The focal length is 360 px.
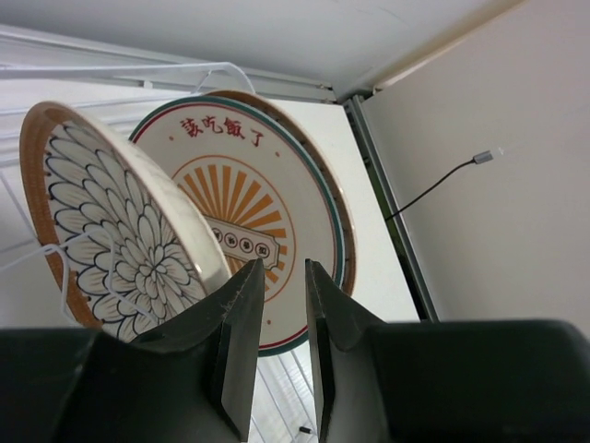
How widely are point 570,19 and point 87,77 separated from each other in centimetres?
77.7

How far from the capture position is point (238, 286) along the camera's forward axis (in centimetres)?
10.9

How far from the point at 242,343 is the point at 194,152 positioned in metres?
0.197

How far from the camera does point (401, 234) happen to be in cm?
89.5

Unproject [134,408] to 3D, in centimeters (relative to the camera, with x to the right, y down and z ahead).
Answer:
(-2.0, 2.3, 4.5)

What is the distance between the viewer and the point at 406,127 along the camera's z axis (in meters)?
0.852

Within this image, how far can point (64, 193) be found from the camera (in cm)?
22.8

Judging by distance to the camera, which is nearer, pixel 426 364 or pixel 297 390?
pixel 426 364

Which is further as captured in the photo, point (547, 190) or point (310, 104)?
point (547, 190)

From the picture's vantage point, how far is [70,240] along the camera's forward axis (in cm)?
23.3

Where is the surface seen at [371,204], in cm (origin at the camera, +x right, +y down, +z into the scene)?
(13.8, -3.3, 67.9)

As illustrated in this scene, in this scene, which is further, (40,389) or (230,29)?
(230,29)

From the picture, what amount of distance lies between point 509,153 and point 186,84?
0.642m

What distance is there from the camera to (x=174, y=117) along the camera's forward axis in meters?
0.254

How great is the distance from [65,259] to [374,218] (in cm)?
52.6

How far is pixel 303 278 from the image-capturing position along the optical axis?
10.34 inches

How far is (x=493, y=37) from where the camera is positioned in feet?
2.332
